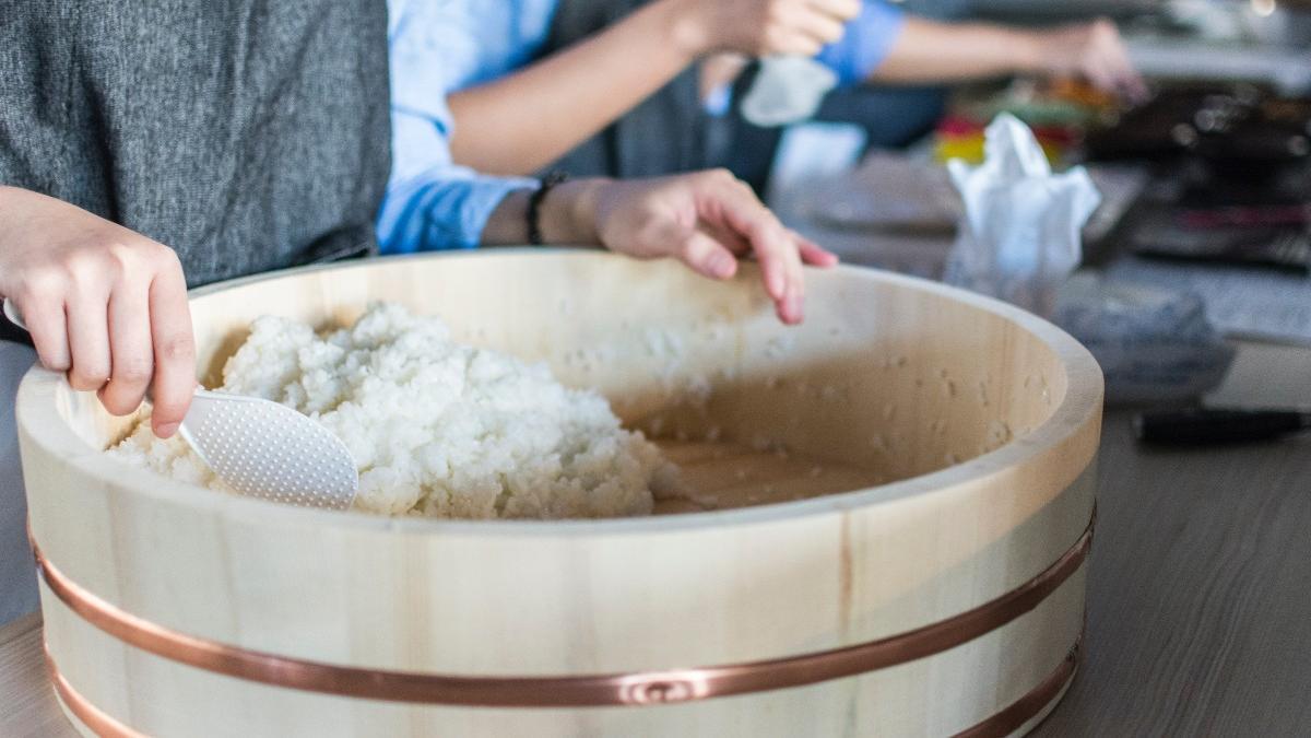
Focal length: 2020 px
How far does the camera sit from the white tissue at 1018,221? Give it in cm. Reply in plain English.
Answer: The estimated depth of the white tissue at 1018,221 from the camera is 166.8 cm.
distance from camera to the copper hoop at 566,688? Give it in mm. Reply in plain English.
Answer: From the viewpoint of this photo, the copper hoop at 566,688 is 975 mm away.
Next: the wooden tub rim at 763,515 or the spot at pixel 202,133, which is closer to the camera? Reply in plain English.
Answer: Depth-wise, of the wooden tub rim at 763,515 and the spot at pixel 202,133, the nearer is the wooden tub rim at 763,515.
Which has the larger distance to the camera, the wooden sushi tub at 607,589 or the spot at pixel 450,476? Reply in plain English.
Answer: In terms of distance to the camera, between the wooden sushi tub at 607,589 and the spot at pixel 450,476 the larger belongs to the spot at pixel 450,476.
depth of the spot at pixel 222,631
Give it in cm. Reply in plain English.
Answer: From where the picture was taken, the spot at pixel 222,631 is about 99.1 cm away.
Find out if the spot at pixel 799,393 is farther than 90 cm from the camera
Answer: yes
